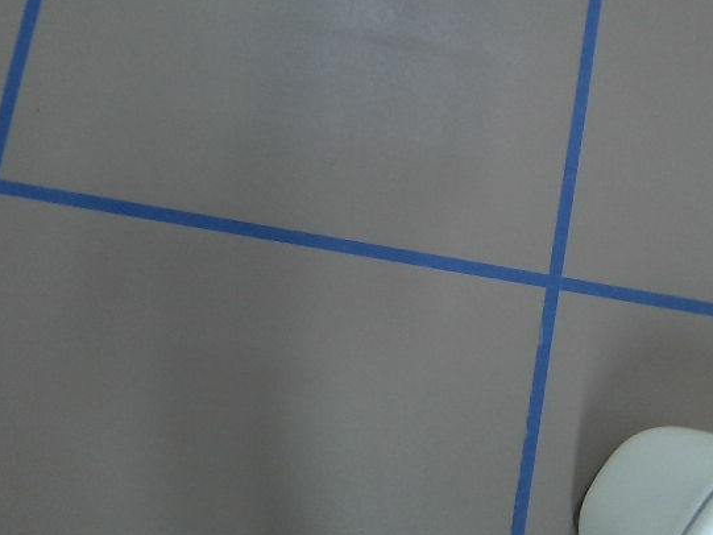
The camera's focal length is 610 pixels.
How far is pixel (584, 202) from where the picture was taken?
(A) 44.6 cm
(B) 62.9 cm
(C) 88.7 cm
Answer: (A)
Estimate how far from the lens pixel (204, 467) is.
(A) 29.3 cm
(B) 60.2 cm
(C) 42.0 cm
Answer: (C)
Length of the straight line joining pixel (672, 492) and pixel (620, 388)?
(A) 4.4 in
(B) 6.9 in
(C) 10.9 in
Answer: (A)
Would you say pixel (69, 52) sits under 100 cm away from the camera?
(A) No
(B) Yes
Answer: (B)
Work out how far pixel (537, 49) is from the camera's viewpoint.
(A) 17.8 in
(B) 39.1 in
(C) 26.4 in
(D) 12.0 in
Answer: (A)
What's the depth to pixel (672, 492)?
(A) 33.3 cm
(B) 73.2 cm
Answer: (A)
